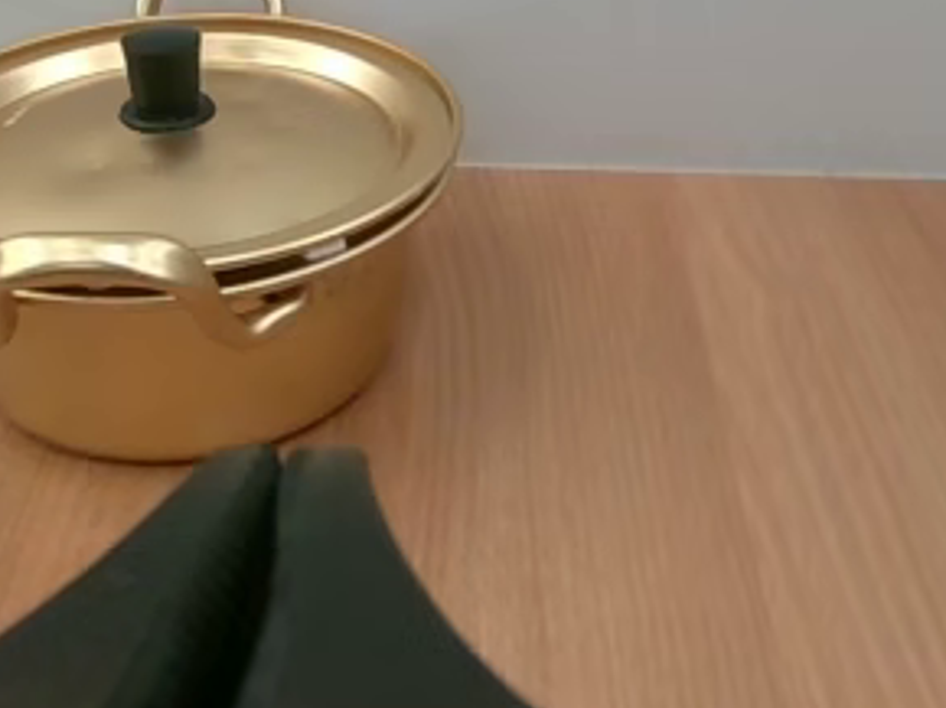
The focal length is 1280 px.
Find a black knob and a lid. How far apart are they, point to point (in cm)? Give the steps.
Black knob: at (164, 102), depth ≈ 36.3 cm
Lid: at (246, 135), depth ≈ 36.5 cm
Offset in the image plane ≈ 2.5 cm
Depth offset = 36.5 - 36.3 = 0.2 cm
Straight-line distance = √(offset in the image plane² + depth offset²) = √(2.5² + 0.2²) = 2.5 cm
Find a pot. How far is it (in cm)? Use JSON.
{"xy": [158, 213], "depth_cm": 32.3}
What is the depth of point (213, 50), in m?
0.42
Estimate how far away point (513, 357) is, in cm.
39.5
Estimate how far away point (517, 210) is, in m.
0.48
